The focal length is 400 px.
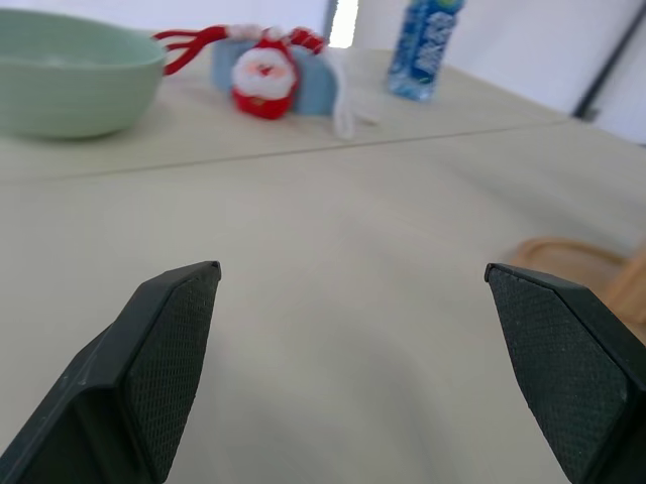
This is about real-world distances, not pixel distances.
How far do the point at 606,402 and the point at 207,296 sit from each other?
0.260 ft

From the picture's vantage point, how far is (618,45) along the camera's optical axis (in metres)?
0.841

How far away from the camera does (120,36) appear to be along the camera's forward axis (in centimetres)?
29.2

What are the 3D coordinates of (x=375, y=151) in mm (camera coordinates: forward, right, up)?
(363, 48, 83)

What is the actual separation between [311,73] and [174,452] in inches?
13.77

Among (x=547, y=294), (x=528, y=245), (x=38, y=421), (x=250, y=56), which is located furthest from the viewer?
(x=250, y=56)

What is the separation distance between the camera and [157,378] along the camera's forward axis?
0.066m

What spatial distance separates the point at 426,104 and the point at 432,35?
87mm

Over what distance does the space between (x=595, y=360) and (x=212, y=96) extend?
1.285 feet

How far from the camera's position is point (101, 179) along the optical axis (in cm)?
23.9

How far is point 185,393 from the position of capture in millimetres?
77

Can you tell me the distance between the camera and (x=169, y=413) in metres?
0.070

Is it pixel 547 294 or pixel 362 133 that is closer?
pixel 547 294

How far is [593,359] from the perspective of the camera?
64mm

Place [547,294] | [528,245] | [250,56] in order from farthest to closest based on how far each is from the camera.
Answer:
[250,56] > [528,245] > [547,294]

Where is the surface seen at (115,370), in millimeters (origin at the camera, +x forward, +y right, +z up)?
(57, -30, -18)

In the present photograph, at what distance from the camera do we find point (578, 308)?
0.070 metres

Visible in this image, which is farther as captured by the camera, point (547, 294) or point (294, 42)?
point (294, 42)

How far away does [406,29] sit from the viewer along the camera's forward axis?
501 mm

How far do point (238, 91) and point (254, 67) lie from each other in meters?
0.027

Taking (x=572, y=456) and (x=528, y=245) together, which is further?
(x=528, y=245)

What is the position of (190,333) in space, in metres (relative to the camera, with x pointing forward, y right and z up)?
(0.081, -0.027, -0.018)
